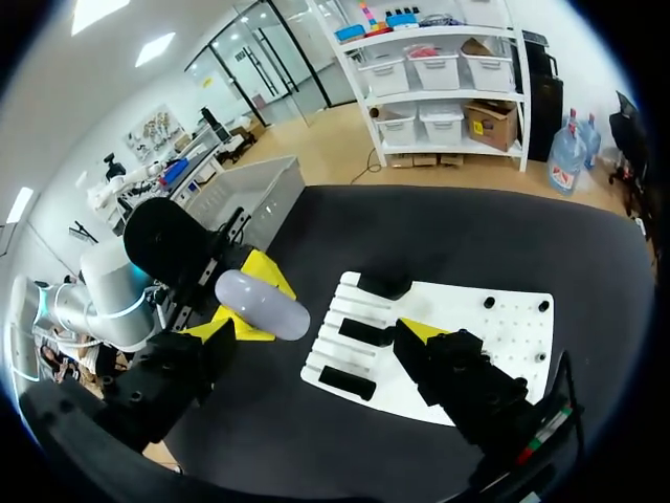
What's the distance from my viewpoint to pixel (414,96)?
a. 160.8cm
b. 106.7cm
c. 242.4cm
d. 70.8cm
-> b
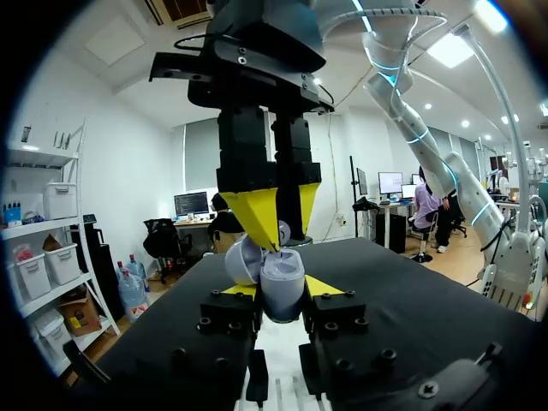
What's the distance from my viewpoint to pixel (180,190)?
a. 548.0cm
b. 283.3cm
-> b
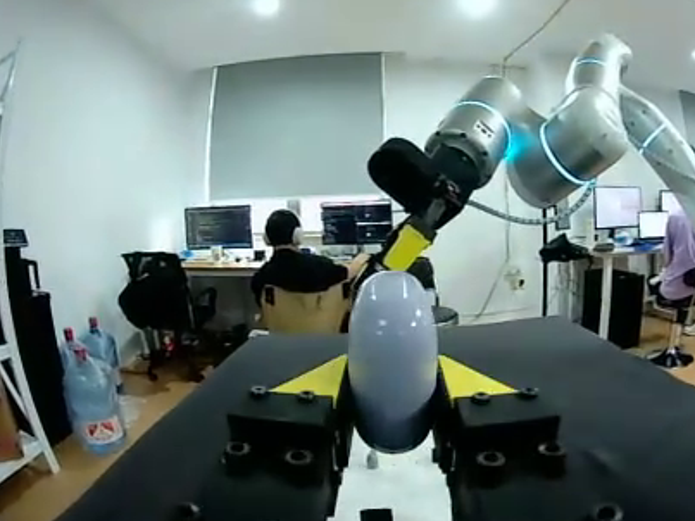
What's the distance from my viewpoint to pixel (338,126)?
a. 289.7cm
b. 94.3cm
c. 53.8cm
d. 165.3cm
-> a
